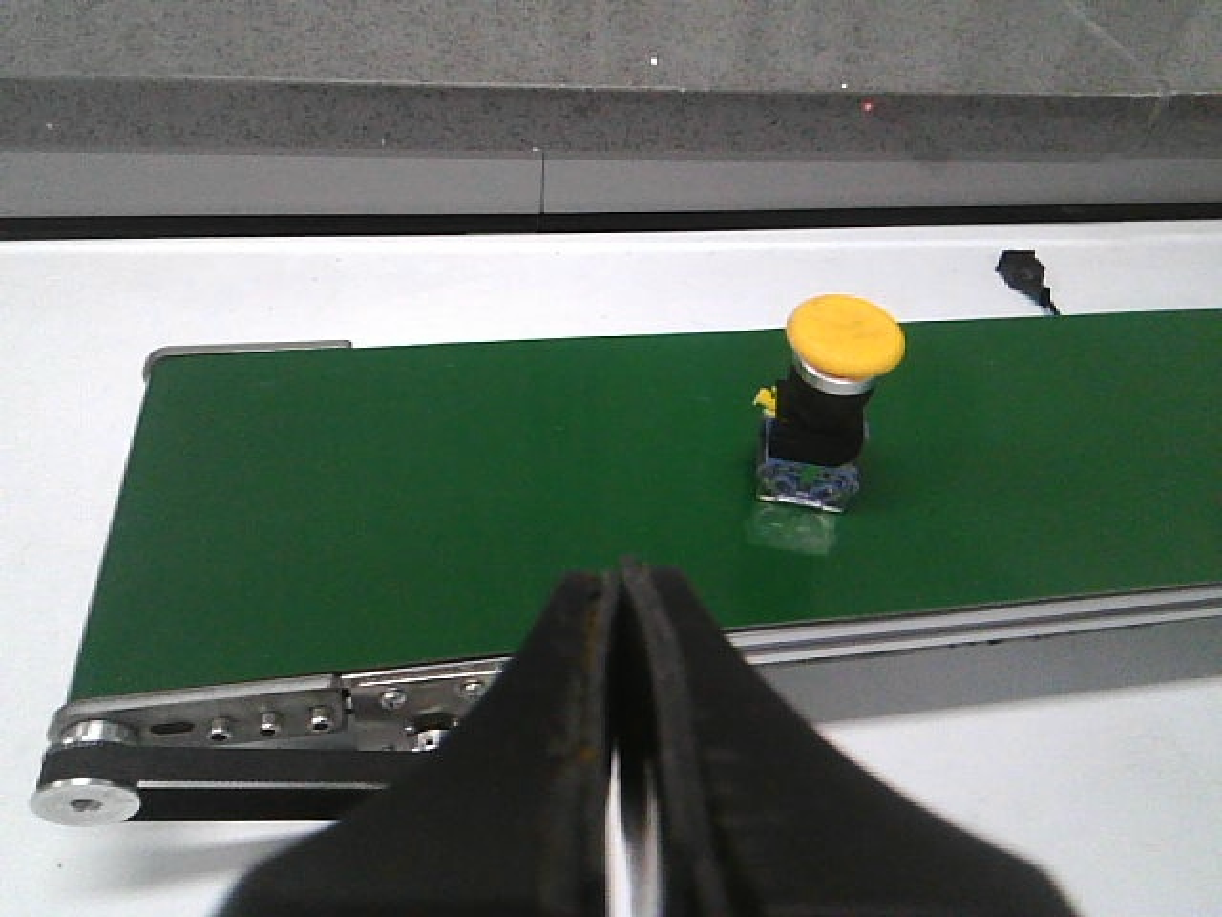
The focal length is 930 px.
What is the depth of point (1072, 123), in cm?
57.1
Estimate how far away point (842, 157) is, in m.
0.576
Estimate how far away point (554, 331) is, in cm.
51.5
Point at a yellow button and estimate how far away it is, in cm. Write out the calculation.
Pixel: (842, 335)
Endpoints: (789, 322), (904, 351)
Apparent size = √((904 - 789)² + (351 - 322)²) = 119 px
Real size ≈ 3.7 cm
Distance from the camera = focal length · real size / apparent size = 930 · 3.7 / 119 = 28.9 cm
